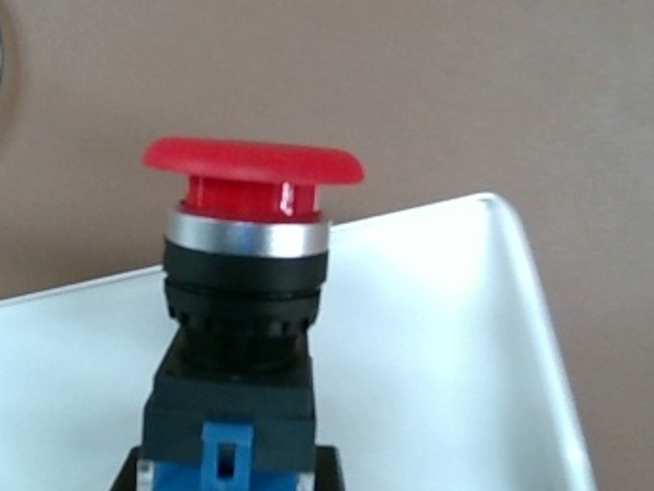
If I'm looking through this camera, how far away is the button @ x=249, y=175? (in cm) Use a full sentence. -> Looking through the camera, the button @ x=249, y=175 is about 11.6 cm away.
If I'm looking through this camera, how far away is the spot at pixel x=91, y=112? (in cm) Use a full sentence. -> Looking through the camera, the spot at pixel x=91, y=112 is about 41.9 cm away.
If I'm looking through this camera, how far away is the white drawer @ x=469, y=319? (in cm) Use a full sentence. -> Looking through the camera, the white drawer @ x=469, y=319 is about 28.1 cm away.
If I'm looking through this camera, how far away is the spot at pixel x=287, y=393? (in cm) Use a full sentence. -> Looking through the camera, the spot at pixel x=287, y=393 is about 12.0 cm away.
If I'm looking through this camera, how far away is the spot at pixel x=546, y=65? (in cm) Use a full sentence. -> Looking through the camera, the spot at pixel x=546, y=65 is about 38.2 cm away.
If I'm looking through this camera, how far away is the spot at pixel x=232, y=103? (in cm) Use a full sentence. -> Looking through the camera, the spot at pixel x=232, y=103 is about 40.7 cm away.
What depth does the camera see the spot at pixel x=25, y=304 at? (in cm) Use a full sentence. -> The camera is separated from the spot at pixel x=25, y=304 by 28.1 cm.
